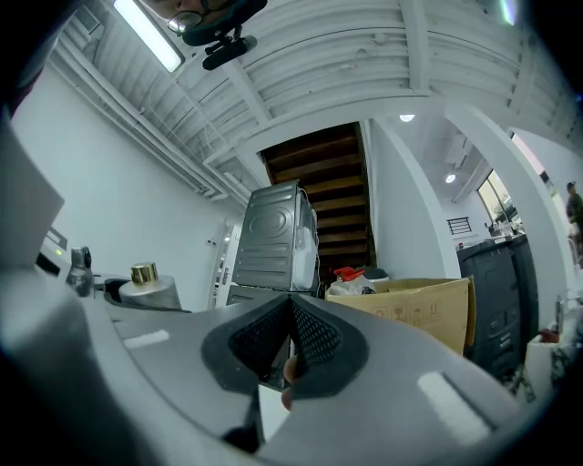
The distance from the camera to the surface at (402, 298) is 32 centimetres.
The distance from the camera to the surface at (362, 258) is 226 centimetres.
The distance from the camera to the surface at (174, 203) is 172 centimetres.
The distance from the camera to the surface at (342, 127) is 134 centimetres.
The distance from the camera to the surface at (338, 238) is 216 centimetres.
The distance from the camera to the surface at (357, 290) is 56 centimetres.
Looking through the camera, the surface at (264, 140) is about 138 centimetres away.
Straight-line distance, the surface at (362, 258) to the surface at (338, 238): 63 centimetres.
